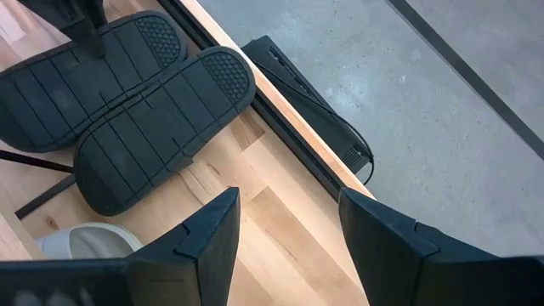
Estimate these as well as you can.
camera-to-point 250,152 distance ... 0.4 meters
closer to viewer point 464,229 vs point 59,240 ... Point 59,240
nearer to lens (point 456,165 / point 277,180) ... Point 277,180
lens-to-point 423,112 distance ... 1.3 meters
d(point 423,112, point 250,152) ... 1.3 meters
